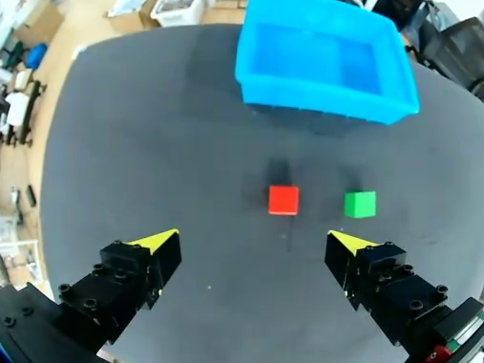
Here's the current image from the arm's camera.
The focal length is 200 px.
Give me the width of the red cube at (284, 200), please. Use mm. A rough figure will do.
around 34 millimetres
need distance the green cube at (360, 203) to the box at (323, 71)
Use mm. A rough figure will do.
around 192 millimetres
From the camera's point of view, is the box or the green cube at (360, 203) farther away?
the box
